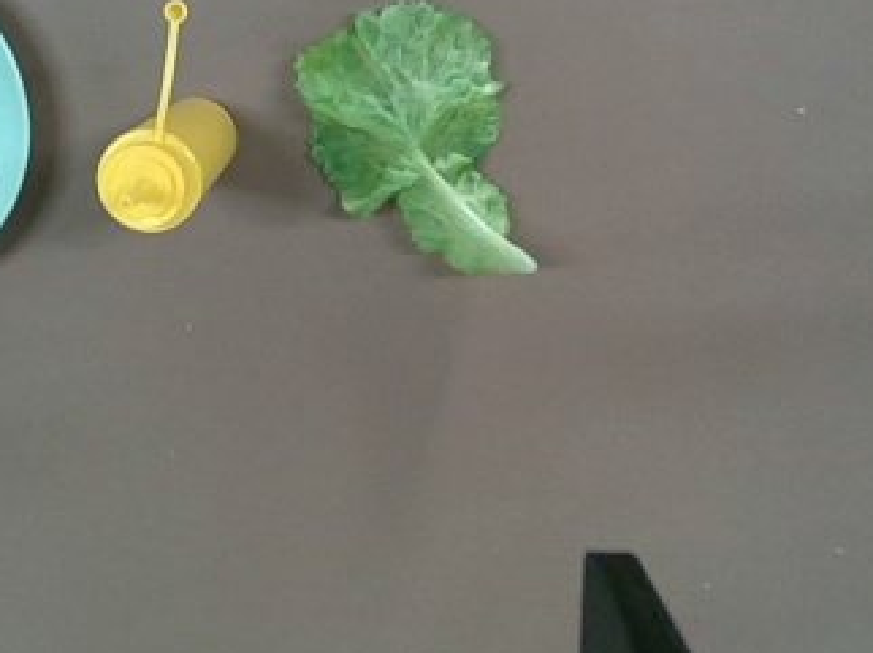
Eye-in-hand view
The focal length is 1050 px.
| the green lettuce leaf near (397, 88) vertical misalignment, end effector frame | Up by 69 mm. |
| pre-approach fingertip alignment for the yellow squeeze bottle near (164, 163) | Left by 70 mm; up by 38 mm. |
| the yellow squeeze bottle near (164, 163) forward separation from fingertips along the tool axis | 305 mm. |
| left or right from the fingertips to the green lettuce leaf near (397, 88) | Right. |
